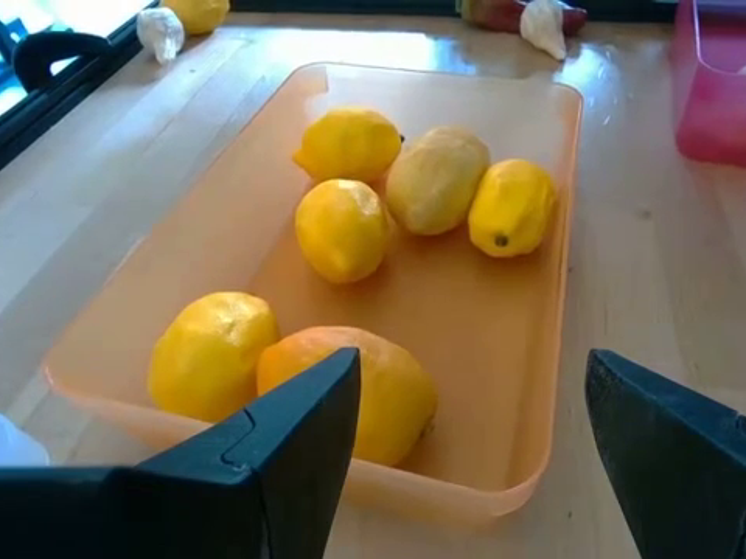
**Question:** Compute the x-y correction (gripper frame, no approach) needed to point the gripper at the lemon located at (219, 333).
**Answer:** Left by 9.7 centimetres, down by 3.4 centimetres

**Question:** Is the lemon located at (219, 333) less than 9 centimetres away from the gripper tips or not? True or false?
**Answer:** False

